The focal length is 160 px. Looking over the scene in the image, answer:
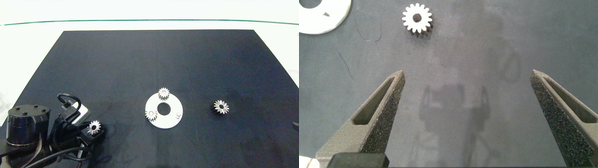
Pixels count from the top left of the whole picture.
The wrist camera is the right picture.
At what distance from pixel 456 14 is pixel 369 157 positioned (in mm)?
292

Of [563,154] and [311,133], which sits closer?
[563,154]

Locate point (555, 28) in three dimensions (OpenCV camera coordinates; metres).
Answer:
(0.206, -0.107, 0.305)

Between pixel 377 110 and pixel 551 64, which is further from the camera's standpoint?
pixel 551 64

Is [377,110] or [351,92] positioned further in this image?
[351,92]

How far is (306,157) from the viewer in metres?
0.30

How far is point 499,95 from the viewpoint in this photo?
1.005 ft

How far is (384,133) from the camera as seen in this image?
0.09m

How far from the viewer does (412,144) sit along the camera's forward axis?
306mm

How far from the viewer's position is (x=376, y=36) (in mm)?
303

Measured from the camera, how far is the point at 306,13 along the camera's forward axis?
0.29 m

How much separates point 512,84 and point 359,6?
32.0cm

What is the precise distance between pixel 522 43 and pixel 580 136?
265 mm

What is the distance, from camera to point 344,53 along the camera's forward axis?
303mm

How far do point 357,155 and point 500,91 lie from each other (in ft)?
0.91

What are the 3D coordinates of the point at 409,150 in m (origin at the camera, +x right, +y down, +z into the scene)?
(-0.073, 0.125, 0.306)

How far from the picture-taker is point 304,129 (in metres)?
0.30

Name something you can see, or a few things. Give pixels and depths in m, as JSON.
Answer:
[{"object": "larger gear", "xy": [417, 19], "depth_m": 0.286}]
